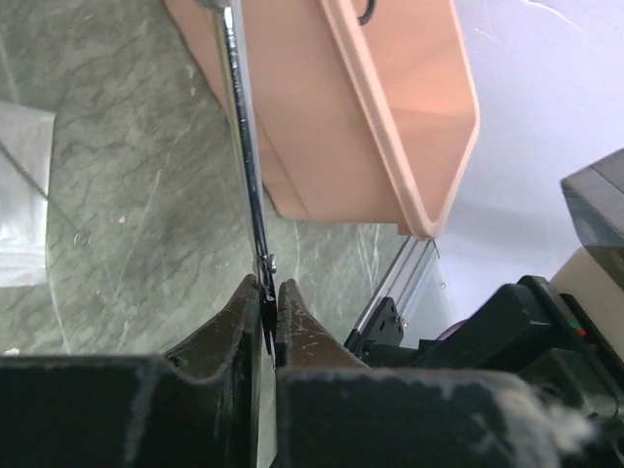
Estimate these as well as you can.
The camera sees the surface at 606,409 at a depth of 5.3 inches.
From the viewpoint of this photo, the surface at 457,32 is 15.6 inches away.
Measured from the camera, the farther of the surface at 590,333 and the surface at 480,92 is the surface at 480,92.
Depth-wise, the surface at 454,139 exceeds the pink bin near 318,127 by 4.9 inches.
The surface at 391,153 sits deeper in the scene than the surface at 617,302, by 4.5 inches.
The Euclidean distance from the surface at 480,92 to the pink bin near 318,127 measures 13.9 inches.
